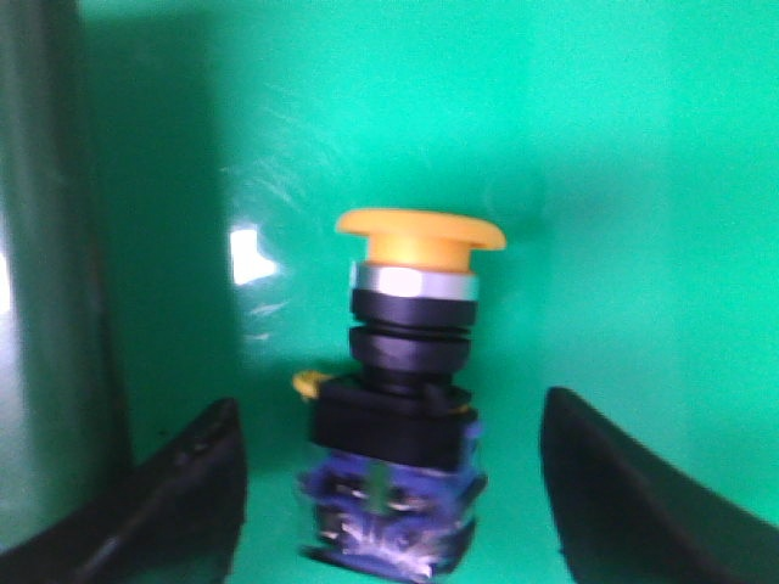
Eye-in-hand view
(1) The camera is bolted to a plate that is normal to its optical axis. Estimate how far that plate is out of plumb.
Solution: 84 deg
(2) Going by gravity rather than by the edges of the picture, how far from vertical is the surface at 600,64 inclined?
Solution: 90 deg
